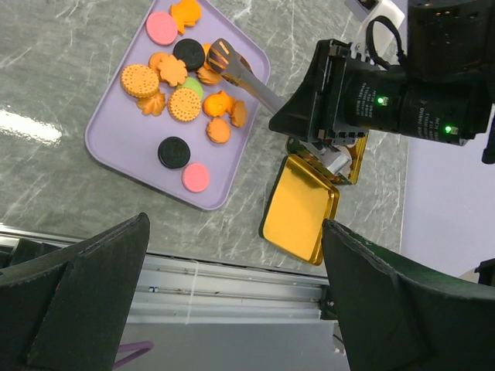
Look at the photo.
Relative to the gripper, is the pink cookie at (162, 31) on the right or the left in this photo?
left
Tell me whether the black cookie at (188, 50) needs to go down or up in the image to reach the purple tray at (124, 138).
down
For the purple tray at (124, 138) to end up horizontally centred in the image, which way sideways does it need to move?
right
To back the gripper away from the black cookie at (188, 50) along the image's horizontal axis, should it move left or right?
right
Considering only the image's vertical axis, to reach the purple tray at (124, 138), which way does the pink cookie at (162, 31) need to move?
down
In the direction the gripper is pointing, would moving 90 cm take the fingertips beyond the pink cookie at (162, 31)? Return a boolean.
true
